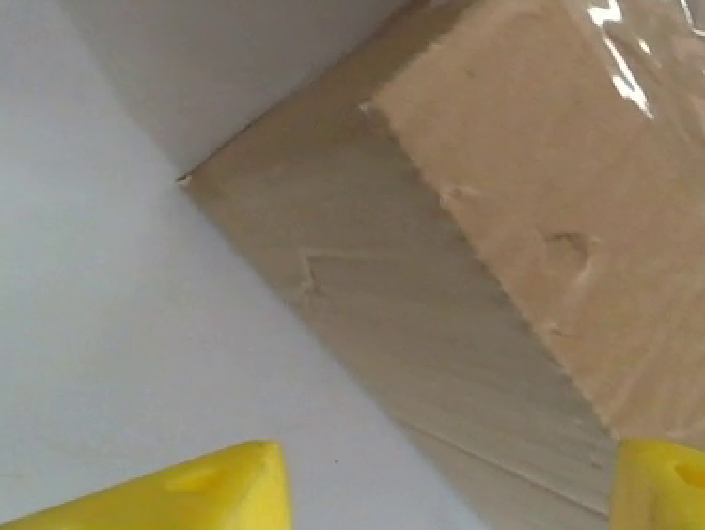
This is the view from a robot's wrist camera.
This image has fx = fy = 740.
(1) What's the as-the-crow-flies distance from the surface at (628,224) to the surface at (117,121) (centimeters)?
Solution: ~18.4 centimeters
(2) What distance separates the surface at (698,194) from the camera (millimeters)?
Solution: ~139 millimeters
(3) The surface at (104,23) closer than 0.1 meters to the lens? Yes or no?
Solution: no
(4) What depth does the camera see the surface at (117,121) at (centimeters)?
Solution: ~25.6 centimeters
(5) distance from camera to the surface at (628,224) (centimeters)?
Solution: ~13.3 centimeters
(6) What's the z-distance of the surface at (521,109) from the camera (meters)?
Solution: ~0.123 meters
